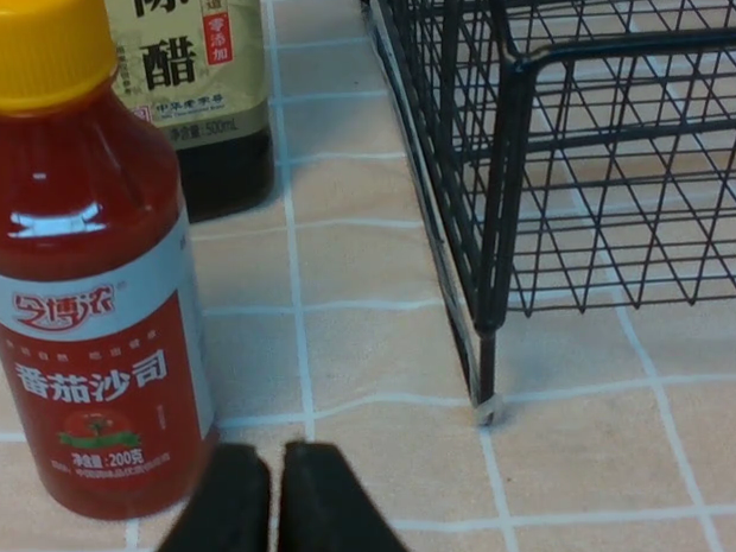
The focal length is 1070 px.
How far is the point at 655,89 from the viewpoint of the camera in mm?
411

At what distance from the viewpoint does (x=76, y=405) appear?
242 millimetres

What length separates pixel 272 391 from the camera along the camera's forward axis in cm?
30.7

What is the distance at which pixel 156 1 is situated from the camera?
302 millimetres

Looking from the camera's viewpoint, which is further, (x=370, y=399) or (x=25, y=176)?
(x=370, y=399)

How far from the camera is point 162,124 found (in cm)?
33.0

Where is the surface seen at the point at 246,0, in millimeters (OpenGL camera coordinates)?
(-36, 82, -314)

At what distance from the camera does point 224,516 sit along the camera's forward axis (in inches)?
3.76

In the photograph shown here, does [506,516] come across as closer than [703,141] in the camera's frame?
Yes

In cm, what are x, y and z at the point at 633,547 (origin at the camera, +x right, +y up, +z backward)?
(6.4, -6.6, -27.2)

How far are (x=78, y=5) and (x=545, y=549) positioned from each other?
171 mm

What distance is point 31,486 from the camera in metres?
0.282

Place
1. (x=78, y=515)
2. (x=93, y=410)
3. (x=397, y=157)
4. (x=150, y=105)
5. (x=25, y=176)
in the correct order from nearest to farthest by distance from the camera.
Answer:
(x=25, y=176) → (x=93, y=410) → (x=78, y=515) → (x=150, y=105) → (x=397, y=157)

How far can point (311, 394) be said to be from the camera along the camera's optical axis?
306 millimetres

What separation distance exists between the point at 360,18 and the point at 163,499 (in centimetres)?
25.5

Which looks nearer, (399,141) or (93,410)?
(93,410)

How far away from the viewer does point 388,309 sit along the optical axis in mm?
331

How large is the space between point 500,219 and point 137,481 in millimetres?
110

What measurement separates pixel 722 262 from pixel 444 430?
10.9 cm

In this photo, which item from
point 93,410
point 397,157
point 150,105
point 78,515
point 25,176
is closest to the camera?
point 25,176

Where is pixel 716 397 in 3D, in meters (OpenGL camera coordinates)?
(0.094, -0.033, -0.307)

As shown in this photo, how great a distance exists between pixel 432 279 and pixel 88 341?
139 mm

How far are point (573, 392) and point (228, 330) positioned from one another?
0.333 feet
